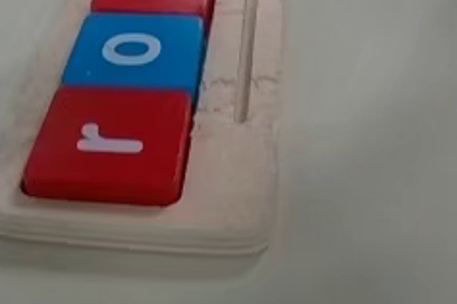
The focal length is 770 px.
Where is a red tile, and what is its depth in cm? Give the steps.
Position in the image: (110, 143)
Edge pixels: (36, 139), (188, 150)
Apparent size = sqrt((188 - 36)^2 + (150 - 139)^2) = 152 px
Actual size: about 2.9 cm
Distance from the camera = focal length * actual size / apparent size = 770 * 2.9 / 152 = 14.7 cm
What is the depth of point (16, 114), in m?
0.16
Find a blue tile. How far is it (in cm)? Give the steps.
Position in the image: (124, 50)
Edge pixels: (75, 46), (201, 57)
Apparent size = sqrt((201 - 75)^2 + (57 - 46)^2) = 126 px
Actual size: about 2.9 cm
Distance from the camera = focal length * actual size / apparent size = 770 * 2.9 / 126 = 17.7 cm
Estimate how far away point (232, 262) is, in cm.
13.9
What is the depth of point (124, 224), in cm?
13.8
